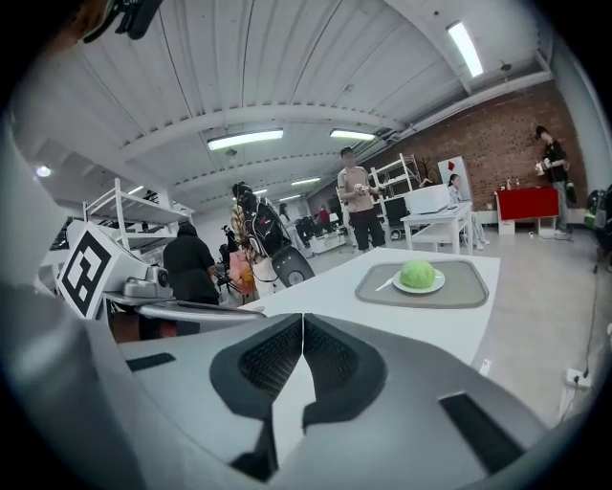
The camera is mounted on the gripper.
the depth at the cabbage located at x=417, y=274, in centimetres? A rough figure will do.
The camera is 32 cm from the cabbage located at x=417, y=274.
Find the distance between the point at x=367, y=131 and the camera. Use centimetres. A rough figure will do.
Somewhere near 303 cm.
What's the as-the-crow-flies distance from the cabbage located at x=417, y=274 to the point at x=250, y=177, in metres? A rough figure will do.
About 4.82 m, straight-line.
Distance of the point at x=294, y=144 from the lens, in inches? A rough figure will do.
Approximately 123 in.
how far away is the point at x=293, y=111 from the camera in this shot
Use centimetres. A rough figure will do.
The camera is 178 cm from the point at x=293, y=111.
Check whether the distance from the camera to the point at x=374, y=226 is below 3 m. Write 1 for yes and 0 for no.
1
